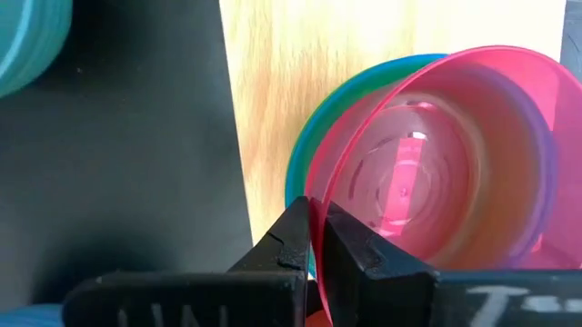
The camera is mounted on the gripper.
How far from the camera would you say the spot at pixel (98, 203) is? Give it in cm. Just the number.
23.0
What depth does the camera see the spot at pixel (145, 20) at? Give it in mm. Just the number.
202
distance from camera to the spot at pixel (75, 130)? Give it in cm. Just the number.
21.7
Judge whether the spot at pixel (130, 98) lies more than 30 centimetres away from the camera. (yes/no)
No
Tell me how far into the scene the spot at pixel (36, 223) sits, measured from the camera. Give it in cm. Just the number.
23.2
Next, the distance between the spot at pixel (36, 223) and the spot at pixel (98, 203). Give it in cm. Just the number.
5.3
